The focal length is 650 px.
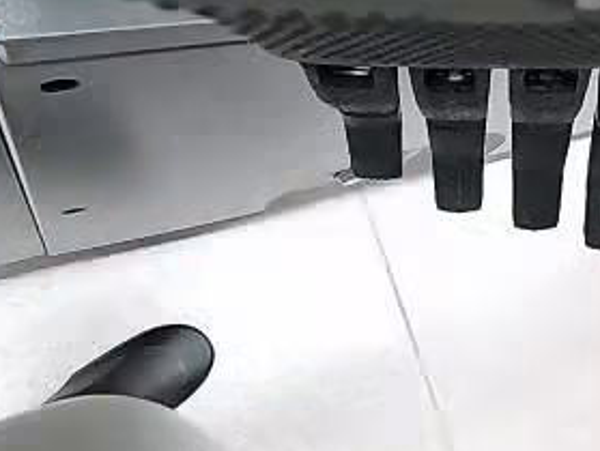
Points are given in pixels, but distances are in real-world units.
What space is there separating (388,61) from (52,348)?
538 millimetres

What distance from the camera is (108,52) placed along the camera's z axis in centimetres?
21.3

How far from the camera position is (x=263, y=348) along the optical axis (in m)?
0.599

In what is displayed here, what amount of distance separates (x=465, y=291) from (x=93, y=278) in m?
0.331

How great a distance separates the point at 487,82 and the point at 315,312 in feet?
1.654

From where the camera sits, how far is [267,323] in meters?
0.600

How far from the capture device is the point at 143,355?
51.7 centimetres

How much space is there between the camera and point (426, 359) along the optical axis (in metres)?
0.636

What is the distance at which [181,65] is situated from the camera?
229mm

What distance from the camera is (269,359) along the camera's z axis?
1.966 feet

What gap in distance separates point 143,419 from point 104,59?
0.108 m

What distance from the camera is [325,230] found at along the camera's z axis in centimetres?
61.9

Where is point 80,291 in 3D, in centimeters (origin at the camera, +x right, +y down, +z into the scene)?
(-16.3, 5.3, 57.8)

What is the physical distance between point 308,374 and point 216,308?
3.94 inches

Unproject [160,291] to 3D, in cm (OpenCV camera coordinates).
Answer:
(-10.8, 5.4, 58.8)

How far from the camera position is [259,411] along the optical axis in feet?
1.937

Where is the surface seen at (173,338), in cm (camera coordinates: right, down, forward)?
(-9.0, 8.5, 53.2)
